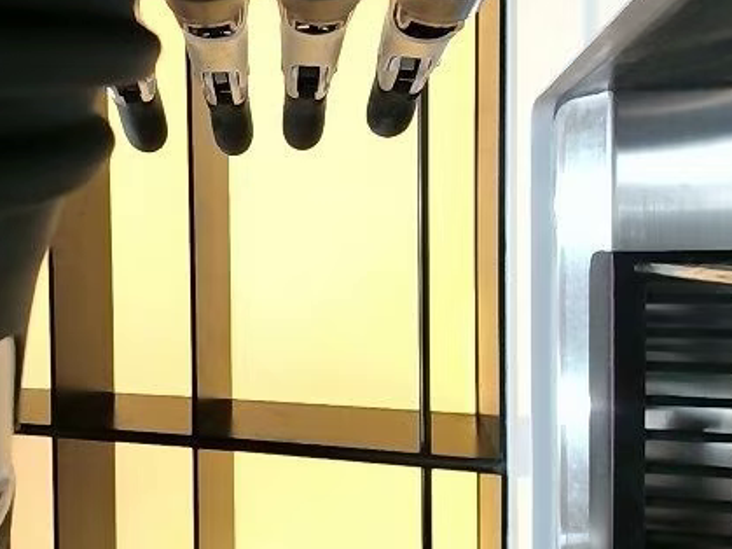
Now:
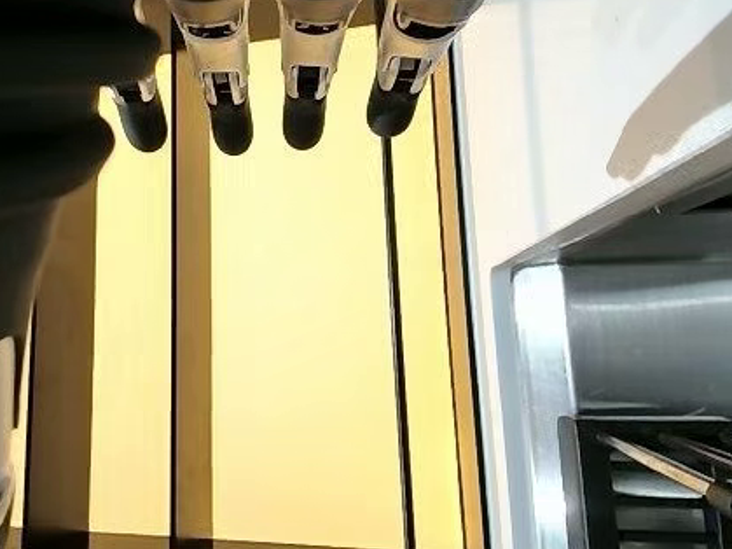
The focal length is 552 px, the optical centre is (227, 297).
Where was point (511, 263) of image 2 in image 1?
[555, 91]
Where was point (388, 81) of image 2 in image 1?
on the gripper
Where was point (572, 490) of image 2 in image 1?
[598, 335]
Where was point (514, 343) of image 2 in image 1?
[552, 189]
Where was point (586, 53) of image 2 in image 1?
out of view
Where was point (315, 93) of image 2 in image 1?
on the gripper
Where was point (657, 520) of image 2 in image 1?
[686, 362]
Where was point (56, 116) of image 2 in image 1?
on the gripper
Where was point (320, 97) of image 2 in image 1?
on the gripper
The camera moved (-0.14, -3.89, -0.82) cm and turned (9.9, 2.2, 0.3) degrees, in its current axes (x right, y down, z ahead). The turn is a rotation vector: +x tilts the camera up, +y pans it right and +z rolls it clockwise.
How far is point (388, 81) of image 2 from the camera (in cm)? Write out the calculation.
Same point in image 1: it moves with the camera, so can't triangulate
Depth by eye ~ 13.5 cm
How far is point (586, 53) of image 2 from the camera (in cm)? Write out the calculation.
Same point in image 1: out of view, so can't triangulate
Depth by eye ~ 25.3 cm
